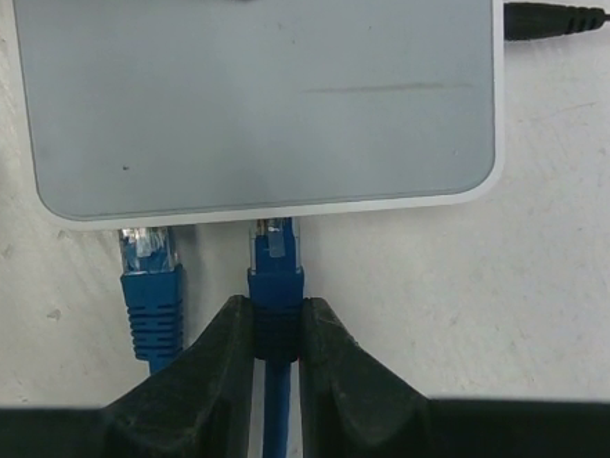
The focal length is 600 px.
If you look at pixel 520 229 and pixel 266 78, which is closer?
pixel 266 78

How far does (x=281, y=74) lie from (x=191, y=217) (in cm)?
3.6

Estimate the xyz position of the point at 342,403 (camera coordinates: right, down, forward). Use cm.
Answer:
(0.5, 2.3, 8.0)

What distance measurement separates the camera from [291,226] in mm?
137

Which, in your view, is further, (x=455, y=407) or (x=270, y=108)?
(x=270, y=108)

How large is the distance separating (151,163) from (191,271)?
0.118ft

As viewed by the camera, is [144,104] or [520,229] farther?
[520,229]

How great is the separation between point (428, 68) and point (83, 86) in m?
0.072

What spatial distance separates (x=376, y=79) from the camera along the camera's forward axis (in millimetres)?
127

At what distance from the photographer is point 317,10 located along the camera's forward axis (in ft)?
0.404

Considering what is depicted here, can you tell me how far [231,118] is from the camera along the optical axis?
126 mm

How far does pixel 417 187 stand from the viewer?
0.132 m

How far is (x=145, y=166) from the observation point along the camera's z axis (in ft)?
0.415

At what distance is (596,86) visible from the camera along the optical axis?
0.154 metres

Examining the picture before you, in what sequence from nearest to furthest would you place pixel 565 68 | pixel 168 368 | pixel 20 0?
pixel 168 368, pixel 20 0, pixel 565 68

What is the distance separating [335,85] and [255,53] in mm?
18

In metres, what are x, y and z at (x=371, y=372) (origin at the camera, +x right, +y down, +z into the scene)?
(0.010, 0.022, 0.094)

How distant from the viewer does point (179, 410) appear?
0.254 ft

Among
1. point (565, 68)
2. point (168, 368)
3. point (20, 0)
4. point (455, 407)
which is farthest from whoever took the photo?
point (565, 68)

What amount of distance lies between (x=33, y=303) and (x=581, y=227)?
143mm

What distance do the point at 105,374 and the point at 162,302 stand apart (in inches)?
1.31

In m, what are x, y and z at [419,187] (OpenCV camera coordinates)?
(0.025, -0.009, 0.132)

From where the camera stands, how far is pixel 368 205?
13.2 cm
